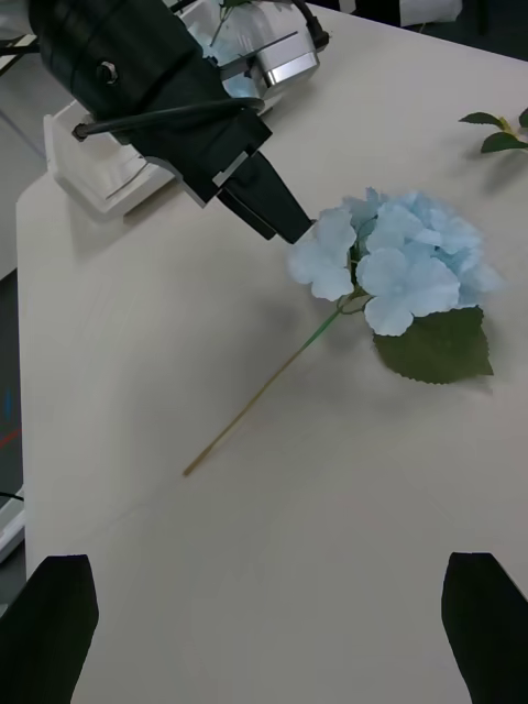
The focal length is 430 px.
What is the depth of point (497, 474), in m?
0.283
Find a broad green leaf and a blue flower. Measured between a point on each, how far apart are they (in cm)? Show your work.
Broad green leaf: pixel (451, 345), depth ≈ 33.5 cm
Blue flower: pixel (325, 260), depth ≈ 31.3 cm
Gap across the image ≈ 11.9 cm
Depth gap = 33.5 − 31.3 = 2.2 cm
Straight-line distance = √(gap across the image² + depth gap²) = √(11.9² + 2.2²) = 12.1 cm
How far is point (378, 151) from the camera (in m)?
0.502
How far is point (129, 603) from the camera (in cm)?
35.1
